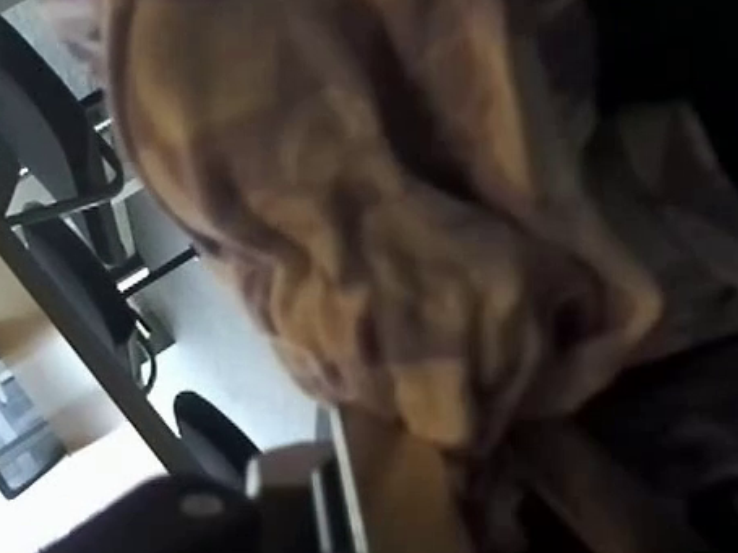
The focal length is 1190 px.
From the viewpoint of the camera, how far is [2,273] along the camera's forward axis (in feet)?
7.551

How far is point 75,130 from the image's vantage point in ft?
7.110

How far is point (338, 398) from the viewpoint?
13.0 cm

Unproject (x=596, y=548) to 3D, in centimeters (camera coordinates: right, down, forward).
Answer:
(2.0, 2.5, 11.5)

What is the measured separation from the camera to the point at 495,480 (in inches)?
4.97

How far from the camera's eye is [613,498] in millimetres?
122

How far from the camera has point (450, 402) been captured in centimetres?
12.3

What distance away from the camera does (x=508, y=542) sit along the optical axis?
0.411 ft

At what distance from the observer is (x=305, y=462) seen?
13.7 cm

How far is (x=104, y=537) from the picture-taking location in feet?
0.362
